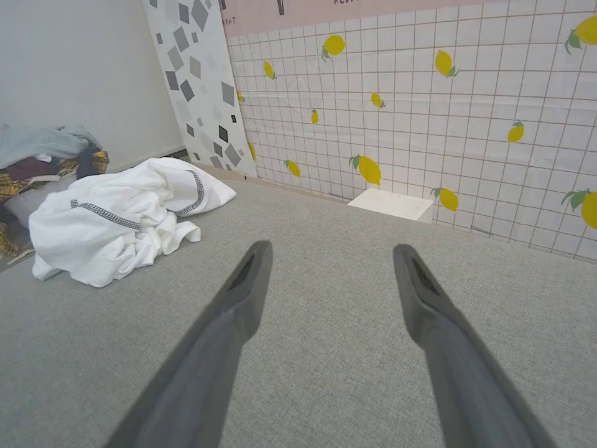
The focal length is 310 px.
1. Compute the depth of the garment at (x=115, y=218) in camera coordinates. Tell me briefly.
35.4 centimetres or so.
2. Measure how much further back the spot at pixel (x=154, y=89) is relative to the spot at pixel (x=548, y=352). Answer in a sentence.
The gap is 162.2 centimetres.
3. How distant is the spot at pixel (x=548, y=352) from the garment at (x=115, y=218)? Tell me briefly.
Approximately 41.8 centimetres.
